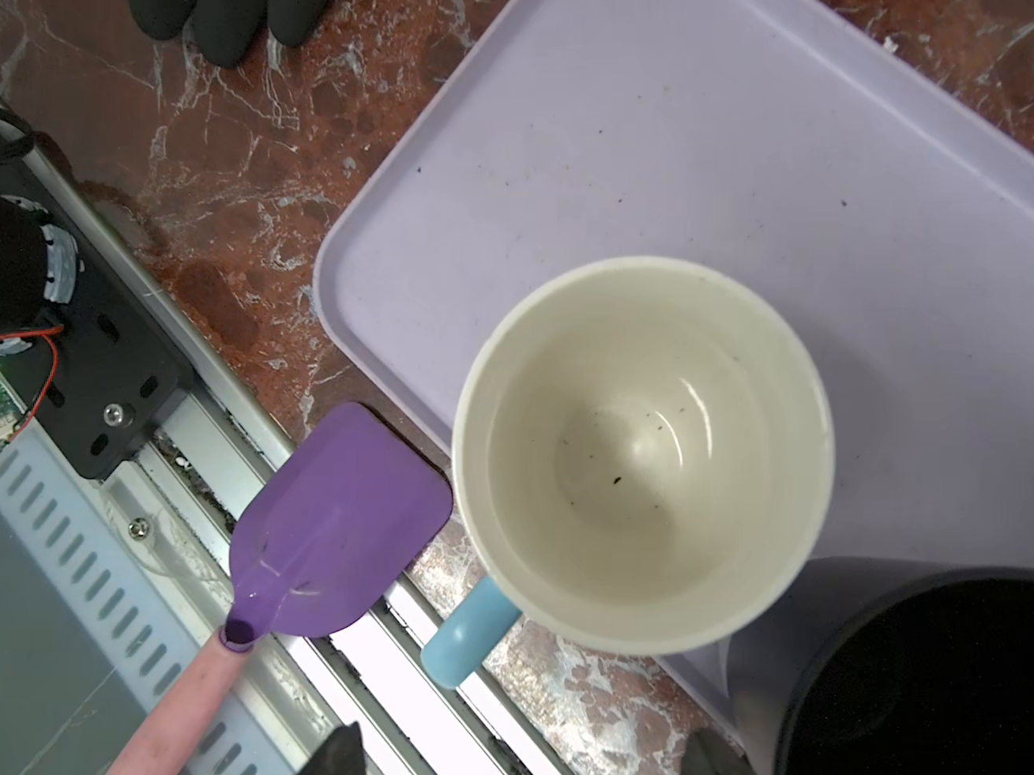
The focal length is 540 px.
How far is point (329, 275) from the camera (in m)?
0.24
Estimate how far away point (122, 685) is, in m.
0.25
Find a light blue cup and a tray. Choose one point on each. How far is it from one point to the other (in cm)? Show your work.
Light blue cup: at (643, 451), depth ≈ 21.8 cm
Tray: at (664, 112), depth ≈ 22.7 cm
Difference across the image ≈ 13.5 cm
Depth difference = 22.7 − 21.8 = 0.9 cm
Straight-line distance = √(difference across the image² + depth difference²) = √(13.5² + 0.9²) = 13.5 cm
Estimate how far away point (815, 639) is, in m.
0.12
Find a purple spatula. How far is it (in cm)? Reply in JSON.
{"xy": [354, 504], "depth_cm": 22.3}
